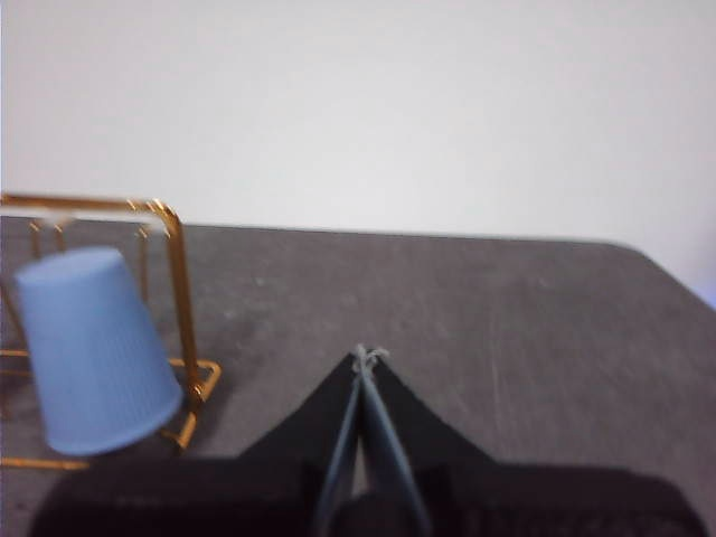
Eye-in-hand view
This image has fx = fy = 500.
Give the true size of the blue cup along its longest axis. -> ~12.3cm
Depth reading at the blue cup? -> ~29.7cm
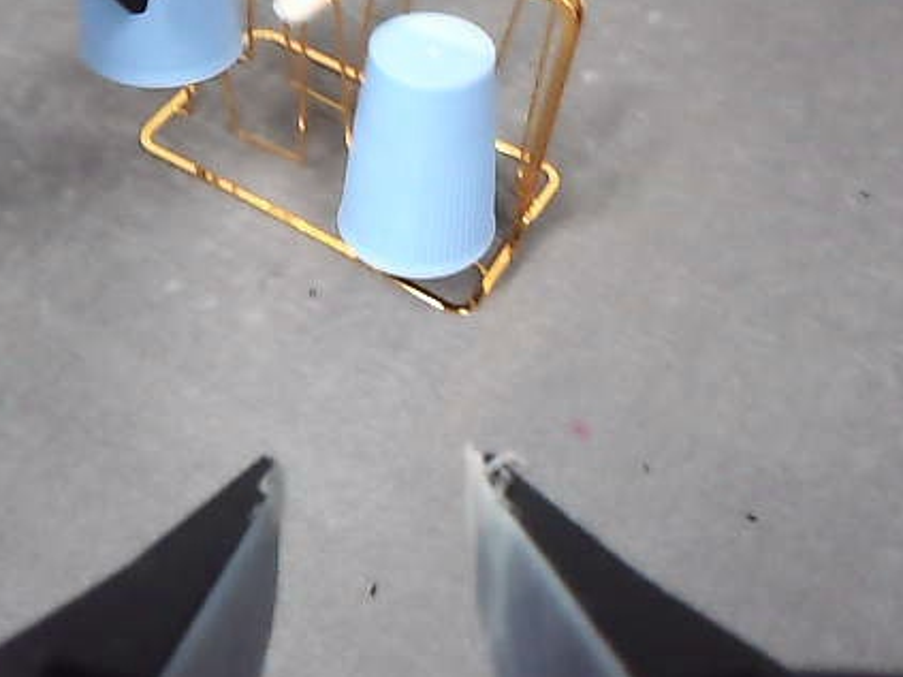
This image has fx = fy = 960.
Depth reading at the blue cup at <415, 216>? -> ~45.3cm
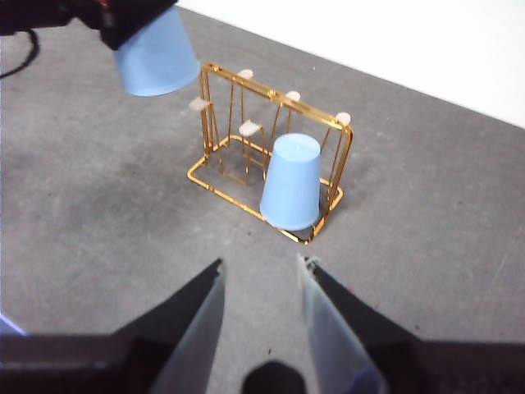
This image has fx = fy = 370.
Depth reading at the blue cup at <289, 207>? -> ~46.4cm
